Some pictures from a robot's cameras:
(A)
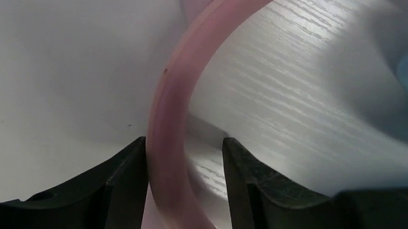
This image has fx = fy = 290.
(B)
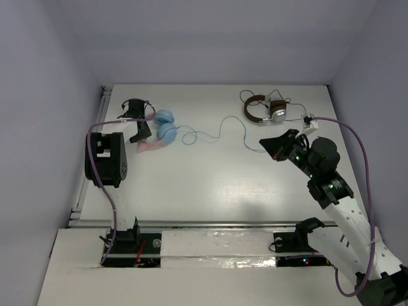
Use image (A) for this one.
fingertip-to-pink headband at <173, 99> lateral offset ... Left 0.004 metres.
